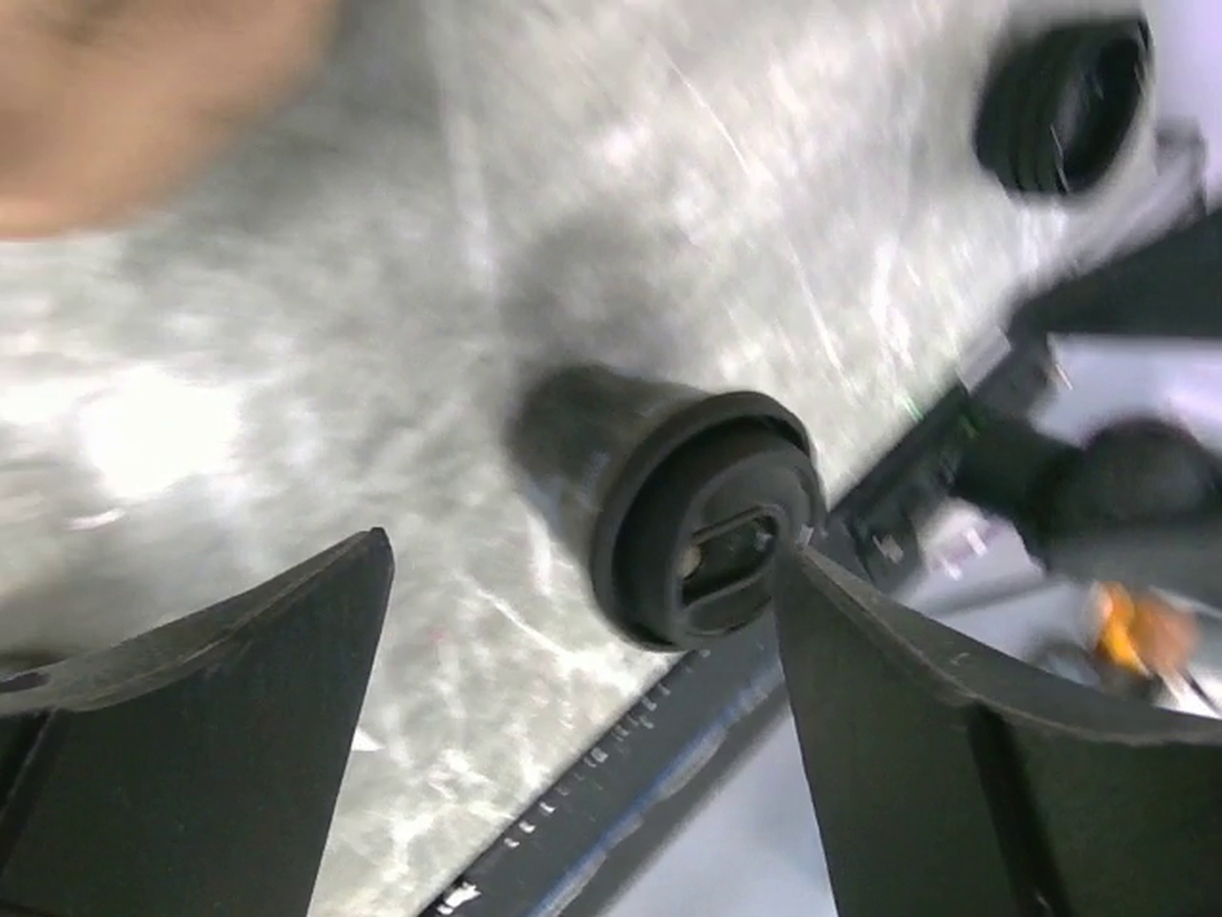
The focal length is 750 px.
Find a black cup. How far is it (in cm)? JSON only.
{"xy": [669, 486], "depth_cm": 21.4}
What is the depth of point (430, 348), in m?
0.264
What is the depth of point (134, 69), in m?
0.139
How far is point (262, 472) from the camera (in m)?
0.247
